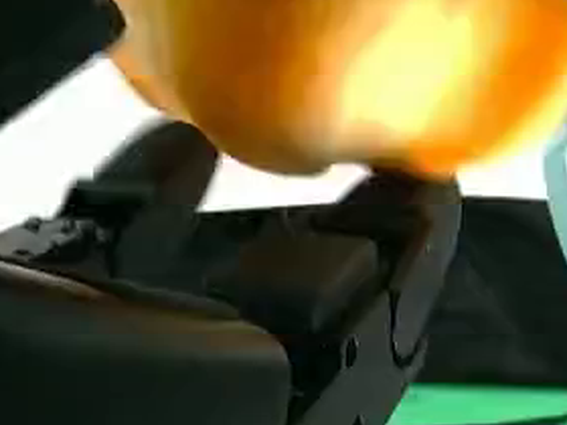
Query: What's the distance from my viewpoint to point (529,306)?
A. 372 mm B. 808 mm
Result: B
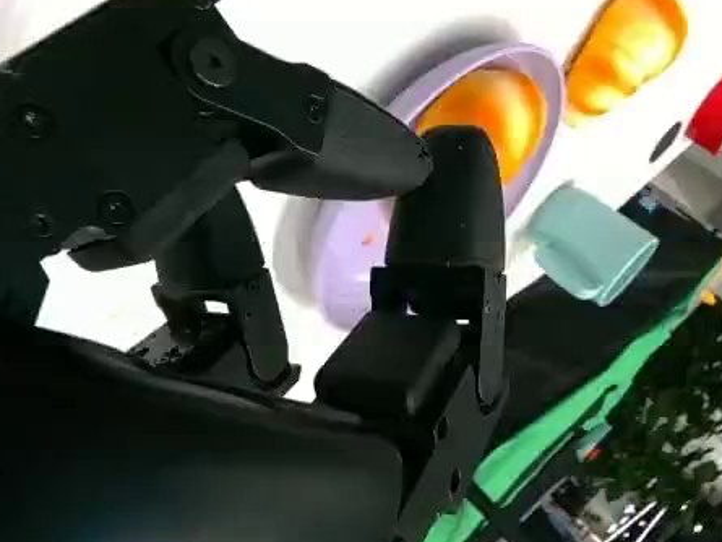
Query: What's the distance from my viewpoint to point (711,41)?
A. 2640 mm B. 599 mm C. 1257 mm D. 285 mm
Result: B
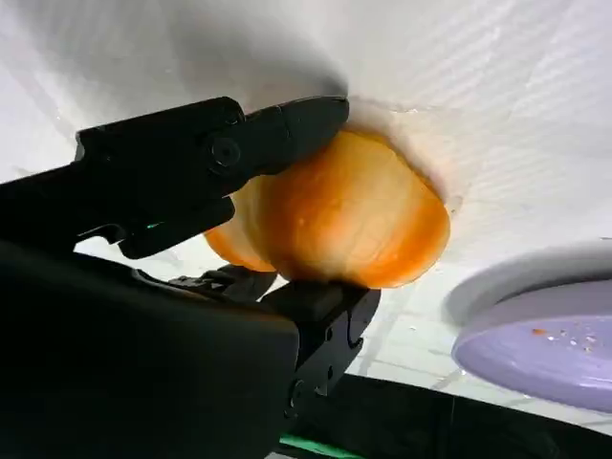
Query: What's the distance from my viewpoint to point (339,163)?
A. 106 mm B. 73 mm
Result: A
